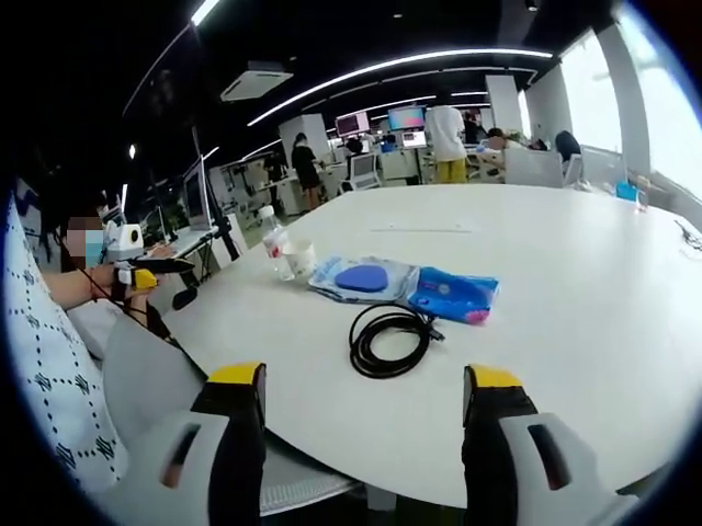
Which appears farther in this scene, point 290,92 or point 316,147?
point 316,147

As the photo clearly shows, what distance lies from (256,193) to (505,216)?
5457 millimetres

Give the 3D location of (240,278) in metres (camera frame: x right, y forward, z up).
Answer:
(-0.352, 0.611, -0.036)

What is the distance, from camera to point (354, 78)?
3.94 meters

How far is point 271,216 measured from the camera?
481 mm

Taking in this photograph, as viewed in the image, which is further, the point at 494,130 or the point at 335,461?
the point at 494,130

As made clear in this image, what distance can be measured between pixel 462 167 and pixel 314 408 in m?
2.88

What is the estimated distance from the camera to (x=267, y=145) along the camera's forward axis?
5261mm

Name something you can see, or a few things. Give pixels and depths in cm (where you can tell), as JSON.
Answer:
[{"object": "packet", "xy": [368, 277], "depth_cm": 45.0}, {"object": "cable", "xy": [389, 340]}, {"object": "grey chair seat", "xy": [142, 372]}]

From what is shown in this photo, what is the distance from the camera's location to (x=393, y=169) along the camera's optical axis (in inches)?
179.85

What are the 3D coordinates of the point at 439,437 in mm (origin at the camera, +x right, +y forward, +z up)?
(78, 177, -173)

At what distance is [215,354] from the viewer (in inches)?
13.60

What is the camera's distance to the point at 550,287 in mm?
308

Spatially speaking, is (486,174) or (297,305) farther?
(486,174)

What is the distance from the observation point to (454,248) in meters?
0.50

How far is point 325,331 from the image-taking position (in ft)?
1.18

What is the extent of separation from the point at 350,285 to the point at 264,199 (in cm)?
521.0

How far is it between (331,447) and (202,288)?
2.147 feet
